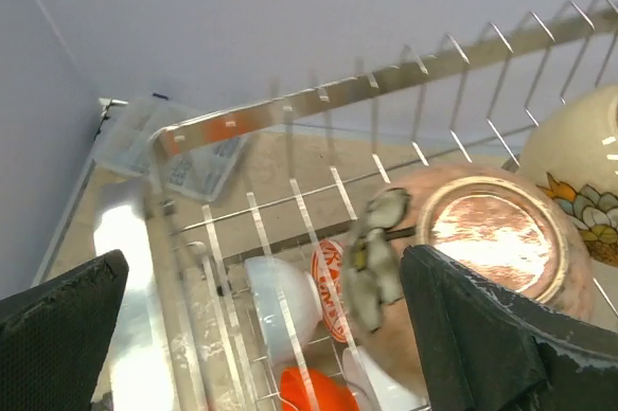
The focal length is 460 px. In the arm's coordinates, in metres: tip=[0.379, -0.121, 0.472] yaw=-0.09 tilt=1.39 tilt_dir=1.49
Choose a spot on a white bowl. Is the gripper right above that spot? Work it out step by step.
White bowl: at (271, 272)
Spot straight below the gripper: (292, 395)
Gap right in the picture ≈ -0.022 m
Gap up in the picture ≈ 0.112 m
Picture right, in the arm's axes = (cos(yaw), sin(yaw)) = (cos(-0.09), sin(-0.09)) = (0.996, -0.090)
Picture up, in the arm's axes = (-sin(yaw), cos(yaw)) = (0.090, 0.996)
Move = gap right * picture right + gap up * picture up = -0.022 * (0.996, -0.090) + 0.112 * (0.090, 0.996) = (-0.012, 0.114) m
Goal = tip + move = (0.379, -0.121) + (-0.012, 0.114) = (0.367, -0.007) m
Length of the move = sqrt((-0.012)^2 + 0.114^2) = 0.115 m
Lined up (within 0.02 m)? 0.115 >= 0.02, so no
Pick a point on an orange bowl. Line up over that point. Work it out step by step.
Orange bowl: at (337, 405)
Spot straight below the gripper: (292, 395)
Gap right in the picture ≈ 0.043 m
Gap up in the picture ≈ -0.009 m
Picture right, in the arm's axes = (cos(yaw), sin(yaw)) = (cos(-0.09), sin(-0.09)) = (0.996, -0.090)
Picture up, in the arm's axes = (-sin(yaw), cos(yaw)) = (0.090, 0.996)
Move = gap right * picture right + gap up * picture up = 0.043 * (0.996, -0.090) + (-0.009) * (0.090, 0.996) = (0.042, -0.013) m
Goal = tip + move = (0.379, -0.121) + (0.042, -0.013) = (0.421, -0.134) m
Length of the move = sqrt(0.042^2 + (-0.013)^2) = 0.044 m
Lined up already (within 0.02 m)? 0.044 >= 0.02, so no
